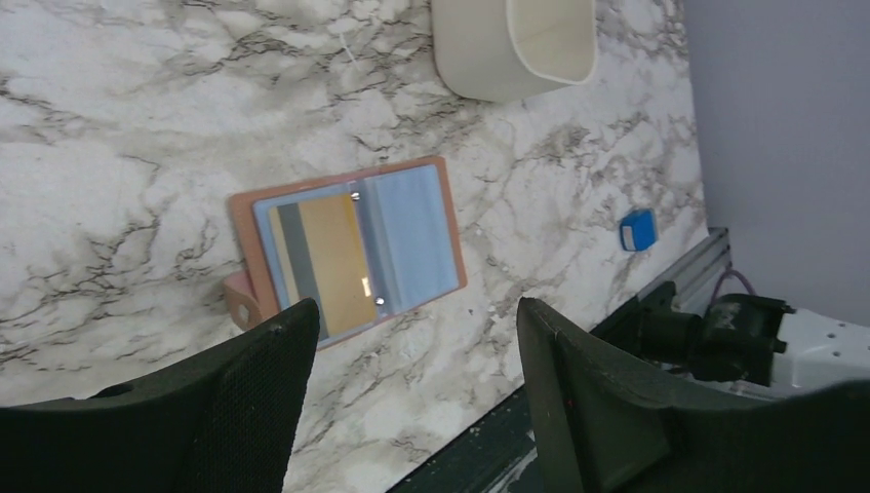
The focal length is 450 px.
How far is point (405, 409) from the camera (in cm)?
32.8
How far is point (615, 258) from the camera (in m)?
0.518
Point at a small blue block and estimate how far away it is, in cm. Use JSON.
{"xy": [638, 236], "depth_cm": 51.8}
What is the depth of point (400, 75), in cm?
31.9
